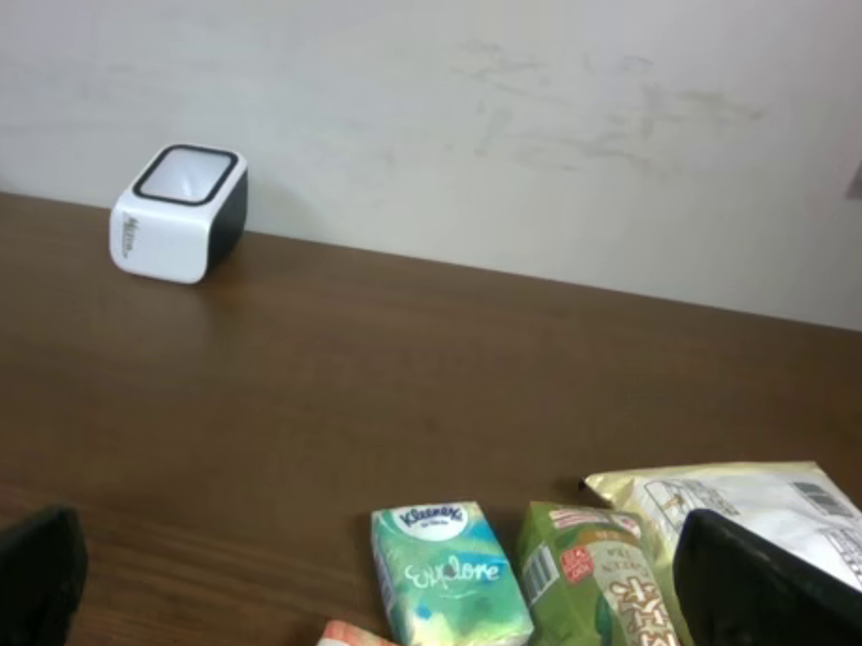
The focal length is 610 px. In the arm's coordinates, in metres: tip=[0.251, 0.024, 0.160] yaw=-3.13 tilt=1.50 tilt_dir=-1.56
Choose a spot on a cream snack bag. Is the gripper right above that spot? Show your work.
Cream snack bag: at (782, 498)
Going straight down, the gripper lands: below the image
Error right in the image: about 0.211 m
Error up in the image: about 0.154 m
Image right, in the arm's axes = (cos(yaw), sin(yaw)) = (cos(-3.13), sin(-3.13)) = (-1.000, -0.012)
Image up, in the arm's axes = (-sin(yaw), cos(yaw)) = (0.012, -1.000)
Move = error right * image right + error up * image up = 0.211 * (-1.000, -0.012) + 0.154 * (0.012, -1.000) = (-0.209, -0.157) m
Goal = tip + move = (0.251, 0.024) + (-0.209, -0.157) = (0.042, -0.133) m
Length of the move = sqrt((-0.209)^2 + (-0.157)^2) = 0.261 m
Lined up (within 0.02 m)? 0.261 >= 0.02, so no
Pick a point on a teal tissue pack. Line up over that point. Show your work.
Teal tissue pack: at (451, 592)
Going straight down, the gripper lands: below the image
Error right in the image: about 0.045 m
Error up in the image: about 0.103 m
Image right, in the arm's axes = (cos(yaw), sin(yaw)) = (cos(-3.13), sin(-3.13)) = (-1.000, -0.012)
Image up, in the arm's axes = (-sin(yaw), cos(yaw)) = (0.012, -1.000)
Move = error right * image right + error up * image up = 0.045 * (-1.000, -0.012) + 0.103 * (0.012, -1.000) = (-0.044, -0.104) m
Goal = tip + move = (0.251, 0.024) + (-0.044, -0.104) = (0.207, -0.080) m
Length of the move = sqrt((-0.044)^2 + (-0.104)^2) = 0.113 m
Lined up already (within 0.02 m)? 0.113 >= 0.02, so no
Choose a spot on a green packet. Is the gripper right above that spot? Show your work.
Green packet: at (594, 596)
Going straight down, the gripper lands: below the image
Error right in the image: about 0.097 m
Error up in the image: about 0.090 m
Image right, in the arm's axes = (cos(yaw), sin(yaw)) = (cos(-3.13), sin(-3.13)) = (-1.000, -0.012)
Image up, in the arm's axes = (-sin(yaw), cos(yaw)) = (0.012, -1.000)
Move = error right * image right + error up * image up = 0.097 * (-1.000, -0.012) + 0.090 * (0.012, -1.000) = (-0.096, -0.091) m
Goal = tip + move = (0.251, 0.024) + (-0.096, -0.091) = (0.155, -0.067) m
Length of the move = sqrt((-0.096)^2 + (-0.091)^2) = 0.132 m
Lined up (within 0.02 m)? 0.132 >= 0.02, so no
